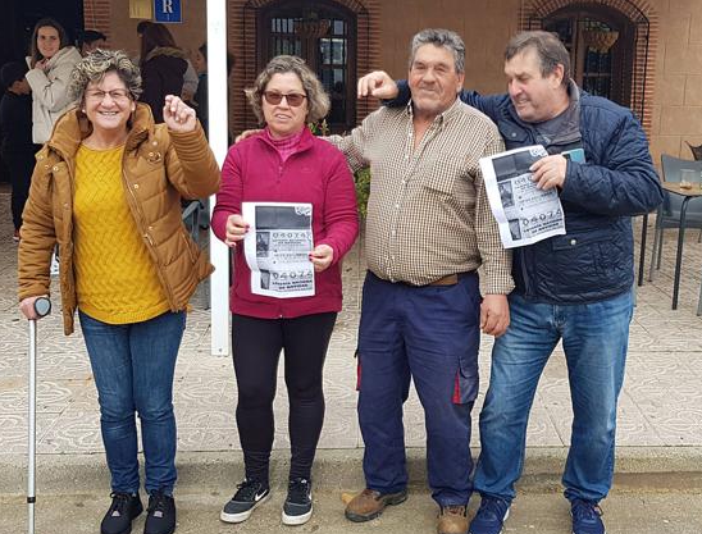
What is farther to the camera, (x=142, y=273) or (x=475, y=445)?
(x=475, y=445)

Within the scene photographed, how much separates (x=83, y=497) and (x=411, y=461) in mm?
1513

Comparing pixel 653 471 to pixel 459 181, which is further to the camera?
pixel 653 471

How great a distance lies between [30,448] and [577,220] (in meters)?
2.29

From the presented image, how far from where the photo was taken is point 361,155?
3.54m

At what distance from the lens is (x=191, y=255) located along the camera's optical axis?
3512 millimetres

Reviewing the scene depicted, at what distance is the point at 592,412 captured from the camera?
3.38 m

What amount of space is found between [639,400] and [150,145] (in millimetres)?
3016

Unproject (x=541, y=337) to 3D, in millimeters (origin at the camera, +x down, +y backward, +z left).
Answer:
(273, -3352, -738)

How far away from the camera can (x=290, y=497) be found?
12.2 ft

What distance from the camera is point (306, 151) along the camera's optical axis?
3356mm

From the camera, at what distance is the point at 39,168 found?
10.7 ft

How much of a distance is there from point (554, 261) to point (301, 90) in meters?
1.15

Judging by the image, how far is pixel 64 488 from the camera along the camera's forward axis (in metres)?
3.98

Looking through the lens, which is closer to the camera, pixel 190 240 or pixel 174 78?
pixel 190 240

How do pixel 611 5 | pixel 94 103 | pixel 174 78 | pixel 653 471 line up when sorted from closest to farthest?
1. pixel 94 103
2. pixel 653 471
3. pixel 174 78
4. pixel 611 5

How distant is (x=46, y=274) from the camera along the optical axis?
136 inches

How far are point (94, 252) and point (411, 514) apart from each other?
1.75m

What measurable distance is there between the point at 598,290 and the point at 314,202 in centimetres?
112

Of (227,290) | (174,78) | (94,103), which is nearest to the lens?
(94,103)

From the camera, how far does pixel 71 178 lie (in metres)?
3.24

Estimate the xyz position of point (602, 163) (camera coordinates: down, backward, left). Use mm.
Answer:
(-379, -3153, -920)

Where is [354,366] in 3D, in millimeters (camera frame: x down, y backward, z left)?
(616, -5337, -20)
